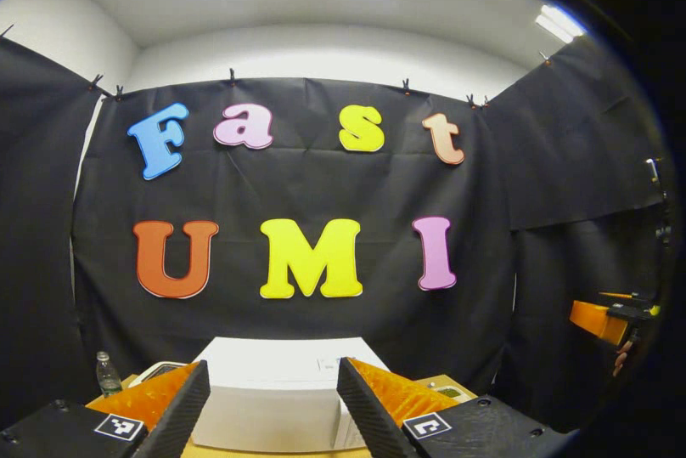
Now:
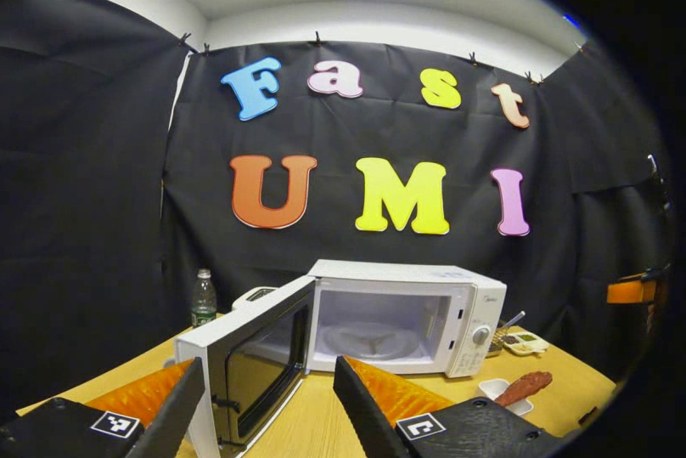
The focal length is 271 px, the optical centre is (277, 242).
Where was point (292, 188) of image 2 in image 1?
[194, 256]
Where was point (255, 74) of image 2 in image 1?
[162, 124]
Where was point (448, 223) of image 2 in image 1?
[361, 284]
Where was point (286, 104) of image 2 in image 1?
[190, 159]
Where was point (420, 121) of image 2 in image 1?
[335, 171]
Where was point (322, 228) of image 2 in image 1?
[227, 296]
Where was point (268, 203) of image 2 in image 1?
[171, 272]
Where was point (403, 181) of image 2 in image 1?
[311, 243]
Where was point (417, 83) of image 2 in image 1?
[335, 125]
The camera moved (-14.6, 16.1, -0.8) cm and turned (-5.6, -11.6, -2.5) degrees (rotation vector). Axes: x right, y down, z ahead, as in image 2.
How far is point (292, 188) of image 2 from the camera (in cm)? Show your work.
Match in image 1: (194, 256)
Lens distortion: too large to triangulate
Depth ≈ 89.8 cm
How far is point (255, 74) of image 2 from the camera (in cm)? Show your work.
Match in image 1: (162, 124)
Lens distortion: too large to triangulate
Depth ≈ 92.7 cm
